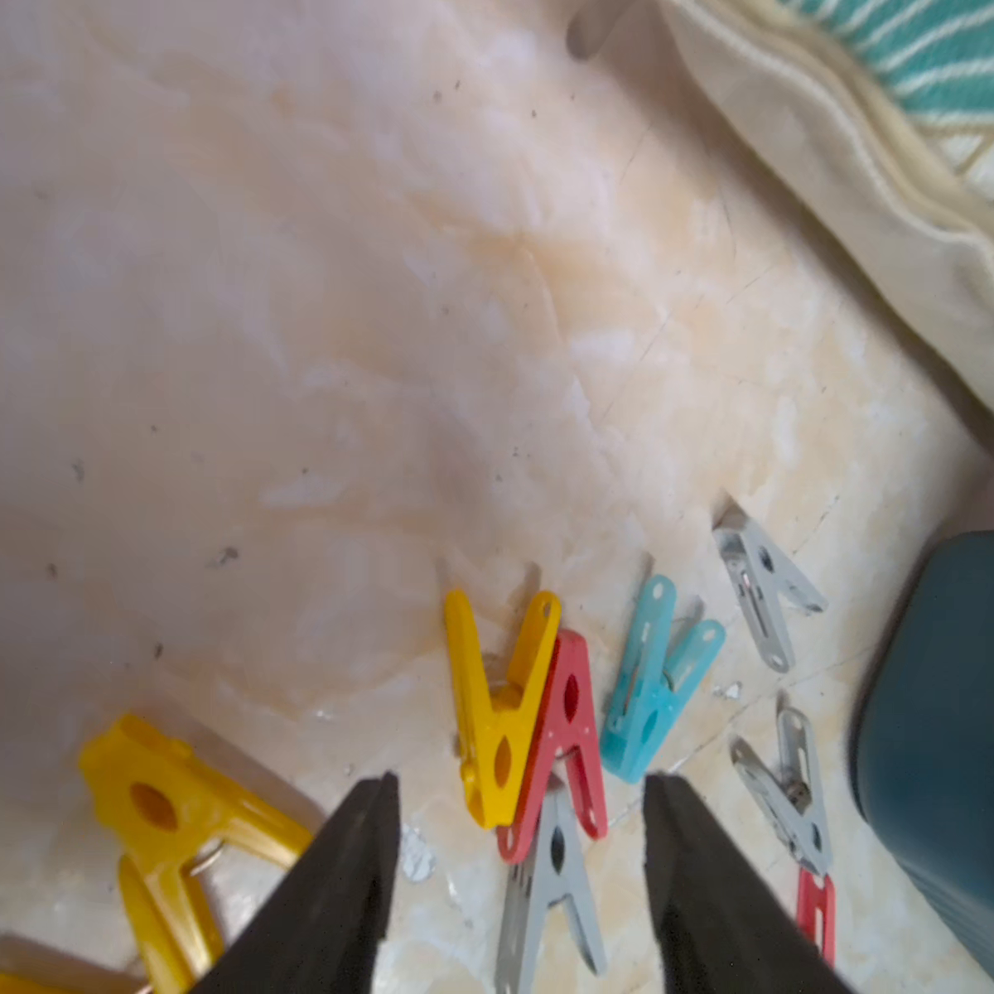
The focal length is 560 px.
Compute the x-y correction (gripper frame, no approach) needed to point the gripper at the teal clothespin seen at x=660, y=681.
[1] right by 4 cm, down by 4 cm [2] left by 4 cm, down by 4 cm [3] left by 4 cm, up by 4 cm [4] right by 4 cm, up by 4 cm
[1]
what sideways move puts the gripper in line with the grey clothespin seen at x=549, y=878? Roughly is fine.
right by 1 cm
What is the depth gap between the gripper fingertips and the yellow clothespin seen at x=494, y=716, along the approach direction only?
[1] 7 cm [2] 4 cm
[2]
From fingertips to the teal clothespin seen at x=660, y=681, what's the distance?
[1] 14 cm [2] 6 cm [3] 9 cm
[3]
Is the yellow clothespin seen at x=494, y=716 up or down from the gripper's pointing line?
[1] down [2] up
[1]
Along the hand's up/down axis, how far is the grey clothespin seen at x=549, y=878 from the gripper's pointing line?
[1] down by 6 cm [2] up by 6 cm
[1]
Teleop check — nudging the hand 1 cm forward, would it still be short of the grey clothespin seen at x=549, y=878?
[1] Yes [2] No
[1]
